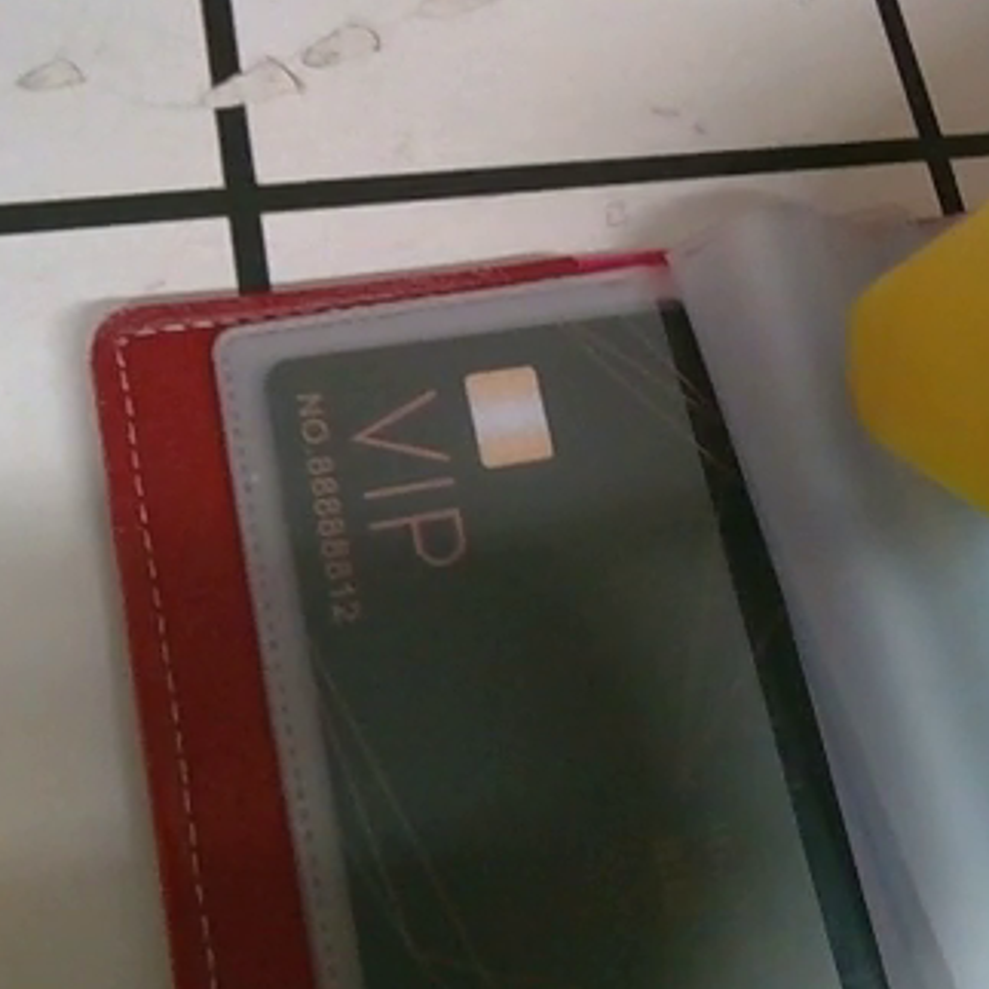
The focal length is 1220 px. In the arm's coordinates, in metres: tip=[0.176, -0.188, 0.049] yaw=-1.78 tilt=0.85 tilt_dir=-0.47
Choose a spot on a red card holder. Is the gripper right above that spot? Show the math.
Red card holder: at (240, 956)
Spot straight below the gripper: (456, 771)
Error right in the image ≈ -0.021 m
Error up in the image ≈ -0.018 m
Image right, in the arm's axes = (cos(yaw), sin(yaw)) = (cos(-1.78), sin(-1.78)) = (-0.208, -0.978)
Image up, in the arm's axes = (-sin(yaw), cos(yaw)) = (0.978, -0.208)
Move = error right × image right + error up × image up = -0.021 × (-0.208, -0.978) + (-0.018) × (0.978, -0.208) = (-0.013, 0.024) m
Target = tip + move = (0.176, -0.188) + (-0.013, 0.024) = (0.163, -0.164) m
Distance to move = √((-0.013)² + 0.024²) = 0.027 m
Lined up (within 0.02 m)? 0.027 ≥ 0.02, so no
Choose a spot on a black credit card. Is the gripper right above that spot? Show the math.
Black credit card: at (595, 855)
Spot straight below the gripper: (456, 771)
Error right in the image ≈ 0.016 m
Error up in the image ≈ -0.009 m
Image right, in the arm's axes = (cos(yaw), sin(yaw)) = (cos(-1.78), sin(-1.78)) = (-0.208, -0.978)
Image up, in the arm's axes = (-sin(yaw), cos(yaw)) = (0.978, -0.208)
Move = error right × image right + error up × image up = 0.016 × (-0.208, -0.978) + (-0.009) × (0.978, -0.208) = (-0.012, -0.014) m
Target = tip + move = (0.176, -0.188) + (-0.012, -0.014) = (0.164, -0.202) m
Distance to move = √((-0.012)² + (-0.014)²) = 0.018 m
Lined up (within 0.02 m)? 0.018 < 0.02, so yes
